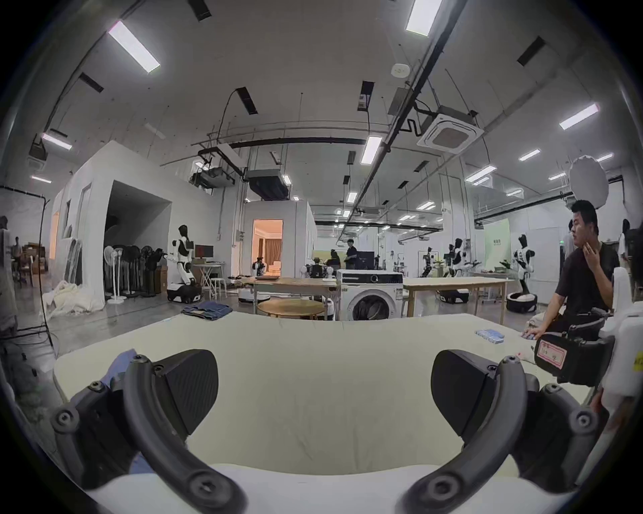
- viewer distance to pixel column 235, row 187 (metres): 5.88
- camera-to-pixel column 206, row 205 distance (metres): 5.38
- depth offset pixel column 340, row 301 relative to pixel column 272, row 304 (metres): -0.42
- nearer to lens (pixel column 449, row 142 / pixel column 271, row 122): pixel column 449, row 142
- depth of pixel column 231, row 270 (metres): 5.80
